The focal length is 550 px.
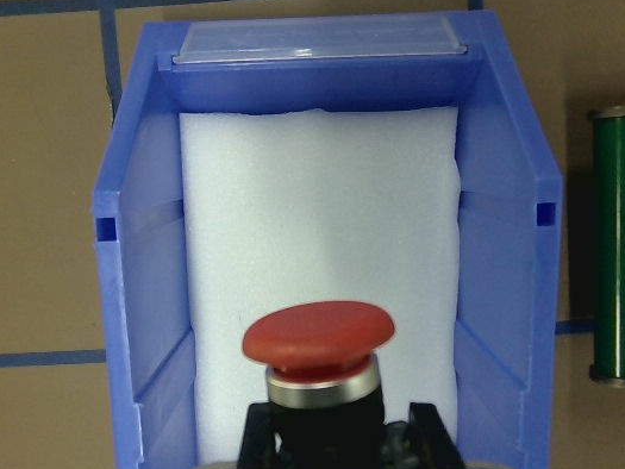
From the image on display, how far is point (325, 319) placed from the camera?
15.8cm

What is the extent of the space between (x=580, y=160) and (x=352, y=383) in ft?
0.981

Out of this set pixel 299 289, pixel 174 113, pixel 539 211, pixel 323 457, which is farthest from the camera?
pixel 299 289

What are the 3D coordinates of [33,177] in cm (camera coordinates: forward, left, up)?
(37.3, 18.9, 3.8)

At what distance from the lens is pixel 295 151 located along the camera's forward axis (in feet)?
1.131

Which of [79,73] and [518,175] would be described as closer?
[518,175]

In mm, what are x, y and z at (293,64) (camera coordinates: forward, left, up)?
(302, 10, 93)

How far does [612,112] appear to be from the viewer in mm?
302

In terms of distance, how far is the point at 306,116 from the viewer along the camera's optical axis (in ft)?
1.122

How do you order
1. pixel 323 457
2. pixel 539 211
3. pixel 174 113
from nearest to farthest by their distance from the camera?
pixel 323 457
pixel 539 211
pixel 174 113

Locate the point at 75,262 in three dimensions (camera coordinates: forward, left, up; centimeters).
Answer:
(38.1, 16.4, -1.9)

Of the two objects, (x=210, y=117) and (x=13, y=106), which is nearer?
(x=210, y=117)

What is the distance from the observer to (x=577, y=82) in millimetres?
367

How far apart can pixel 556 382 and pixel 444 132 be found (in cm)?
19.9

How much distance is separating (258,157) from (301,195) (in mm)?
36

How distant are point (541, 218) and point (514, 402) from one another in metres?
0.089

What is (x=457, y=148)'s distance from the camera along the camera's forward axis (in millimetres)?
347

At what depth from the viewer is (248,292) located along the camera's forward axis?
14.04 inches

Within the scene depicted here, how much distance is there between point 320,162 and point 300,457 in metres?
0.230

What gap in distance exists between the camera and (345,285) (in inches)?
14.01

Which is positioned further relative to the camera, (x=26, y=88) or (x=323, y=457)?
(x=26, y=88)

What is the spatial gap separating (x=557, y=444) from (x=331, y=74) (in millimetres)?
308

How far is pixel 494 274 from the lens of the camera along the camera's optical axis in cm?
29.0
